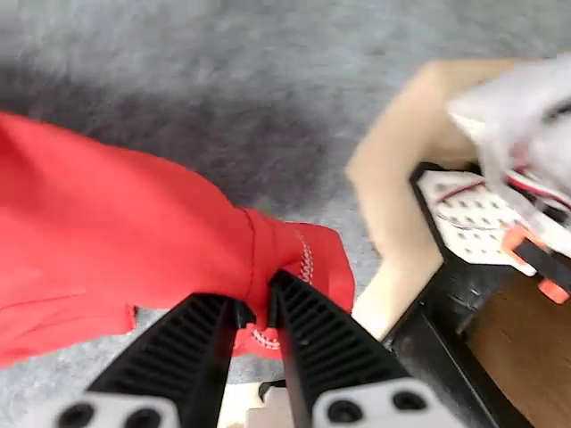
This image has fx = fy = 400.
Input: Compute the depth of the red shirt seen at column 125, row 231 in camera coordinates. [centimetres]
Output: 12.5cm.
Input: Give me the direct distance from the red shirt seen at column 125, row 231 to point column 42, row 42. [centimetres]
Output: 17.4cm.
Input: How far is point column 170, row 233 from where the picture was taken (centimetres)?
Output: 12.4cm.
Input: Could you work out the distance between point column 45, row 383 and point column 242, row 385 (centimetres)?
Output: 14.2cm.
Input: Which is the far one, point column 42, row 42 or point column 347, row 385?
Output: Point column 42, row 42.
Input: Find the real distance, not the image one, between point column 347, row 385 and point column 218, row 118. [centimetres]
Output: 18.6cm.
